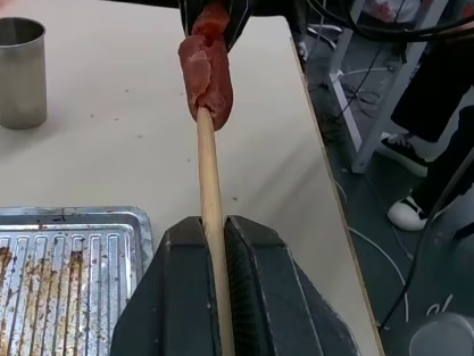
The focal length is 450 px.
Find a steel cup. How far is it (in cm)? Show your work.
Pixel: (11, 72)
Edge pixels: (6, 17), (10, 128)
Size in pixels = √((10 - 6)² + (128 - 17)²) = 111 px
Actual size ≈ 9.9 cm
Depth = focal length · actual size / size in pixels = 450 · 9.9 / 111 = 40.1 cm
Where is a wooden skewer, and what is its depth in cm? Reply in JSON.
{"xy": [208, 168], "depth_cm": 11.1}
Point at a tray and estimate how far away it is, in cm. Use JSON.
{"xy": [11, 305], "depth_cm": 26.5}
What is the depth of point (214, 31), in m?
0.163
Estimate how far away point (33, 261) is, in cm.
29.2
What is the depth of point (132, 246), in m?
0.308
